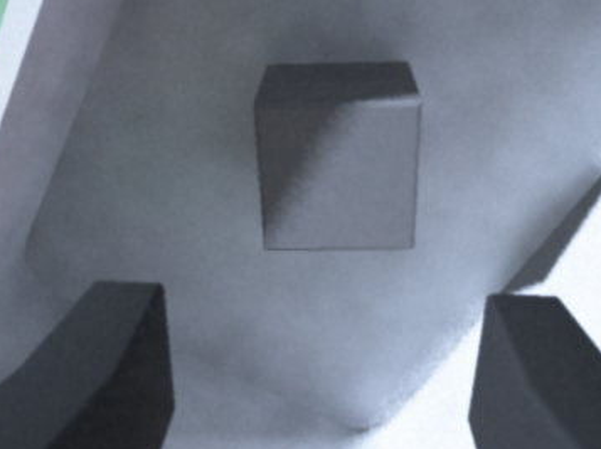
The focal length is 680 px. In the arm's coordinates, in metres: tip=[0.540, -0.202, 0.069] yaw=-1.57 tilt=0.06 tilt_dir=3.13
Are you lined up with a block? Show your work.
Block: at (337, 155)
Going straight down, the gripper lands at: (328, 149)
Gap right in the image ~ 0.003 m
Gap up in the image ~ -0.002 m
Image right, in the arm's axes = (cos(yaw), sin(yaw)) = (cos(-1.57), sin(-1.57)) = (0.001, -1.000)
Image up, in the arm's axes = (-sin(yaw), cos(yaw)) = (1.000, 0.001)
Move = gap right * image right + gap up * image up = 0.003 * (0.001, -1.000) + (-0.002) * (1.000, 0.001) = (-0.002, -0.003) m
Target = tip + move = (0.540, -0.202) + (-0.002, -0.003) = (0.538, -0.205) m
Length of the move = sqrt((-0.002)**2 + (-0.003)**2) = 0.004 m
Lined up (within 0.02 m)? 0.004 < 0.02, so yes
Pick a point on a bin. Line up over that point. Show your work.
Bin: at (549, 162)
Going straight down, the gripper lands at: (328, 149)
Gap right in the image ~ 0.068 m
Gap up in the image ~ -0.018 m
Image right, in the arm's axes = (cos(yaw), sin(yaw)) = (cos(-1.57), sin(-1.57)) = (0.001, -1.000)
Image up, in the arm's axes = (-sin(yaw), cos(yaw)) = (1.000, 0.001)
Move = gap right * image right + gap up * image up = 0.068 * (0.001, -1.000) + (-0.018) * (1.000, 0.001) = (-0.018, -0.068) m
Target = tip + move = (0.540, -0.202) + (-0.018, -0.068) = (0.522, -0.270) m
Length of the move = sqrt((-0.018)**2 + (-0.068)**2) = 0.070 m
Lined up before the move (within 0.02 m)? 0.070 >= 0.02, so no
